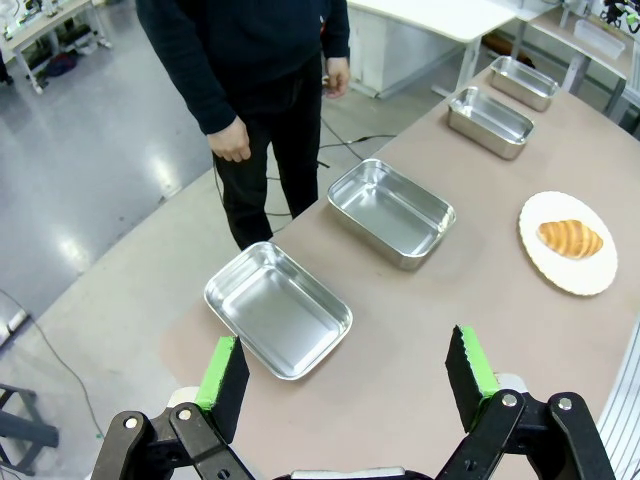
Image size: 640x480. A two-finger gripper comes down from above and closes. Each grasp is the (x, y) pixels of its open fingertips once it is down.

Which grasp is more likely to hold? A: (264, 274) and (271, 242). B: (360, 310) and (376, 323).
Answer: A

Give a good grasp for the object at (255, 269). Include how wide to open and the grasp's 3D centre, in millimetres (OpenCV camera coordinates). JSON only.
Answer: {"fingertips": [[240, 351], [255, 337]], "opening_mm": 29, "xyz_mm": [-98, 135, 475]}

